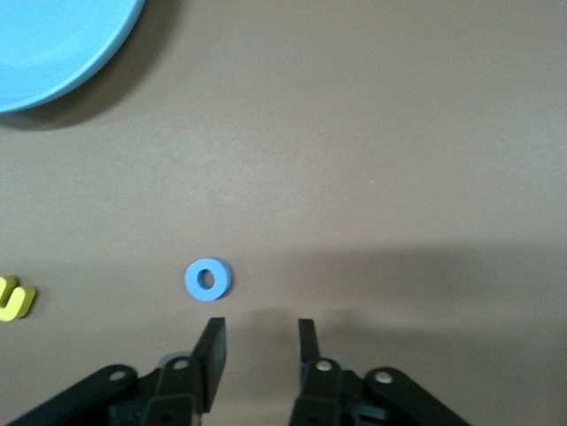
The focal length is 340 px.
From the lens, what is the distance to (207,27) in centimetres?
20.7

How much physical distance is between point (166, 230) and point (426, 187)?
0.507ft

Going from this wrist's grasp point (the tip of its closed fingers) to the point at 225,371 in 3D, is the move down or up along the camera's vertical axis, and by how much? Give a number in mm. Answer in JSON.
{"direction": "down", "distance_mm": 34}

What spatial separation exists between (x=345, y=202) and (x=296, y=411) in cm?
12.7

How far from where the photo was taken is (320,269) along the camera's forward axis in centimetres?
19.9

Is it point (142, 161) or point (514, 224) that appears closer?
point (514, 224)

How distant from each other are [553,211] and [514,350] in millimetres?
79

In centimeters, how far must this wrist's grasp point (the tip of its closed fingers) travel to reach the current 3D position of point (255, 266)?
4.9

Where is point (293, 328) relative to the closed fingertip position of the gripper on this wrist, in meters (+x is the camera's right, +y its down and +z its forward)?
(0.015, 0.007, 0.036)

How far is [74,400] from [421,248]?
17.0 cm

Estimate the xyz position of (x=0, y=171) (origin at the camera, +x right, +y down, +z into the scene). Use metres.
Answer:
(-0.185, -0.028, 0.220)

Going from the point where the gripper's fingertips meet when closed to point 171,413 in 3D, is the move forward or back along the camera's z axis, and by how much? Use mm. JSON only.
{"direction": "back", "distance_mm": 75}

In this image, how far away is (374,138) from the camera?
0.196 meters

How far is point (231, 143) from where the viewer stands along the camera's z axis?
0.671 ft

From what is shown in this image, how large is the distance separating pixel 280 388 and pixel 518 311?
0.141 m

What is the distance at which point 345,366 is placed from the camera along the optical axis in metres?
0.191

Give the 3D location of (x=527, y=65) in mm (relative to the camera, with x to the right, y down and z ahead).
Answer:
(134, -82, 188)

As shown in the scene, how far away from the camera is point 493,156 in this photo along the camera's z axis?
189mm

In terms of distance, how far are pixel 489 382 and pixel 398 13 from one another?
21.4cm

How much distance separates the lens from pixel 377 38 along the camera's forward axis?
19.6 centimetres

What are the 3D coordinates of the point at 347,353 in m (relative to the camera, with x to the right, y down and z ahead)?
(0.036, 0.080, 0.197)

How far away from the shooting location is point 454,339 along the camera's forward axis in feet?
0.625

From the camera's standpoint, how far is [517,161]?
0.188 m

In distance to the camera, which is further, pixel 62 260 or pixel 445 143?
pixel 62 260

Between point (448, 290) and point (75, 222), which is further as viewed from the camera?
point (75, 222)
